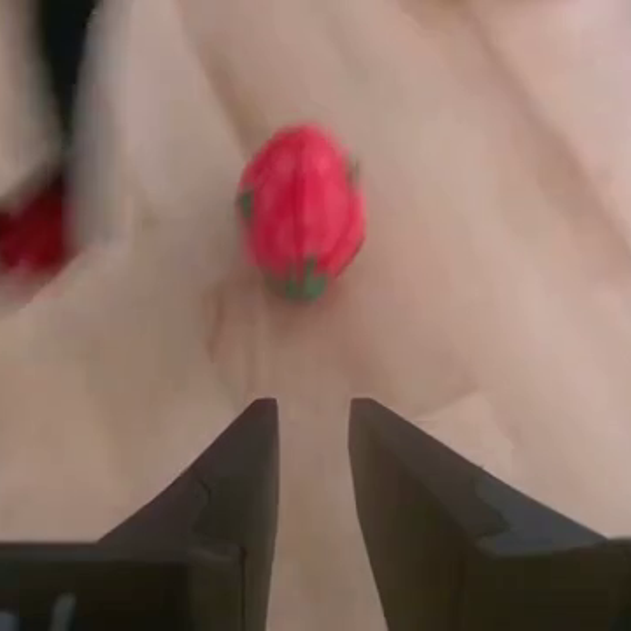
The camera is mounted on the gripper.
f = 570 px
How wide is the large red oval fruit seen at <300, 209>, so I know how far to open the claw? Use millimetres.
My estimate is 50 mm.
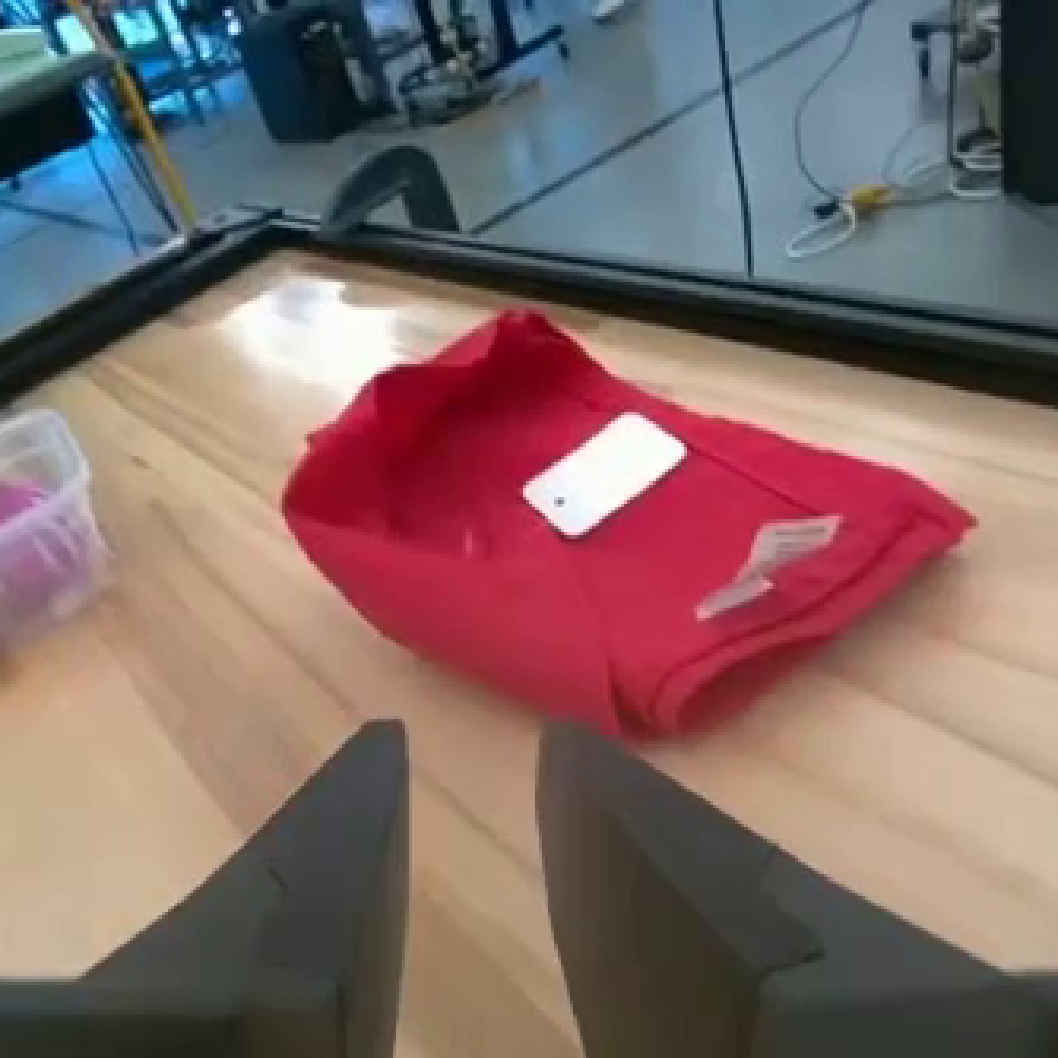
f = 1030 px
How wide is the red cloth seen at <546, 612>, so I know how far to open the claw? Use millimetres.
My estimate is 165 mm.
